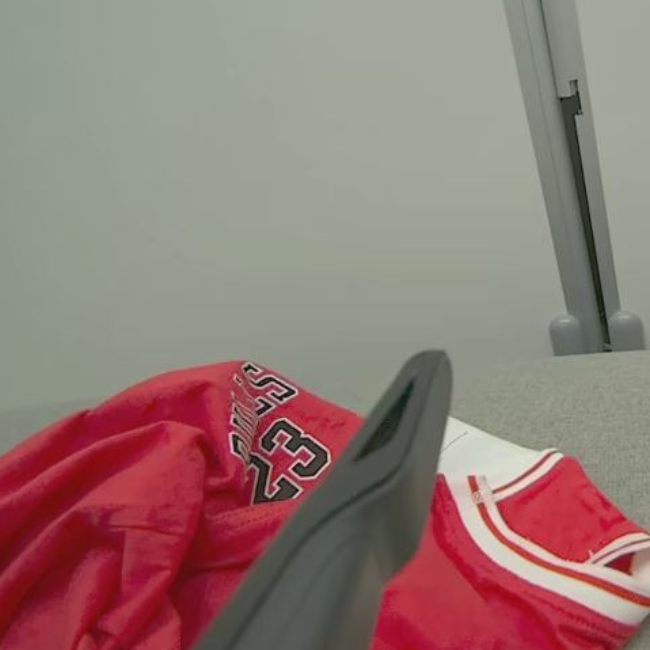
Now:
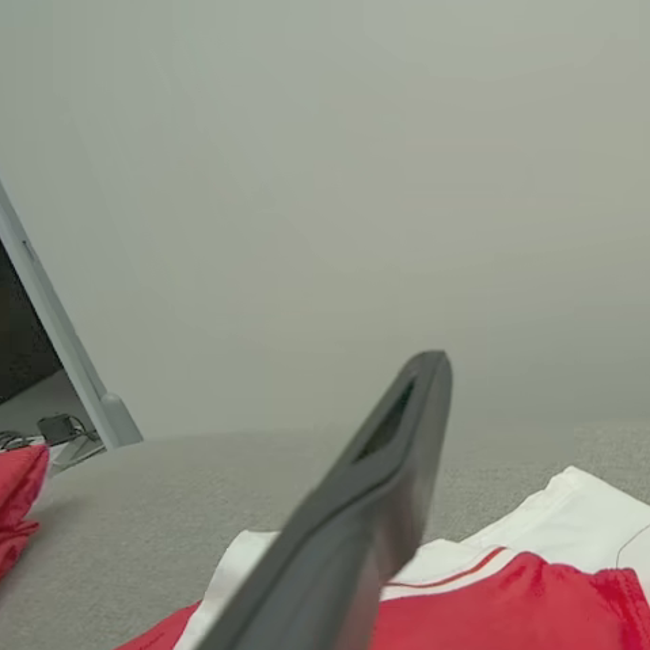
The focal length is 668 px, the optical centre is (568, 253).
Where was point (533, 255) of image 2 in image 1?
[393, 215]
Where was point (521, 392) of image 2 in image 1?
[389, 351]
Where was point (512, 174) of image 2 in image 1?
[367, 134]
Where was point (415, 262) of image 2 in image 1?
[273, 225]
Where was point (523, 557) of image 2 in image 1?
hidden
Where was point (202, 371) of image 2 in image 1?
[49, 348]
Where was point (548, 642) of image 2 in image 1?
hidden
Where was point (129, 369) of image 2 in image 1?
out of view
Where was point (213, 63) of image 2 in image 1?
[41, 18]
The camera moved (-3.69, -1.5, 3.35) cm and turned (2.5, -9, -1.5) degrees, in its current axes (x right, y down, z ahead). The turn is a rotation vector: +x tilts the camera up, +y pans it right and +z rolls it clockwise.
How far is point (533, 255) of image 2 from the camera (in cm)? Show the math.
Match in image 1: (393, 215)
Lens distortion: small
With the camera's turn undone = (393, 215) rotated by (-2.5, 9, 1.5) degrees = (502, 242)
Shift in x = 502 - 533 = -31 px
Pixels from centre = 502 - 568 = -66 px
Depth = (focal length * move right - pixels from centre * move ahead) / shift = (668 * (-3.69) - (-66) * 3.35) / (-31) = (-2464.92 - (-221.1)) / (-31) = -2243.82 / (-31) = 72.4 cm
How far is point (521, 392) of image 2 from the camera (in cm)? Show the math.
Match in image 1: (389, 351)
Lens distortion: small
With the camera's turn undone = (389, 351) rotated by (-2.5, 9, 1.5) degrees = (494, 374)
Shift in x = 494 - 521 = -27 px
Pixels from centre = 494 - 568 = -74 px
Depth = (focal length * move right - pixels from centre * move ahead) / shift = (668 * (-3.69) - (-74) * 3.35) / (-27) = (-2464.92 - (-247.9)) / (-27) = -2217.02 / (-27) = 82.1 cm
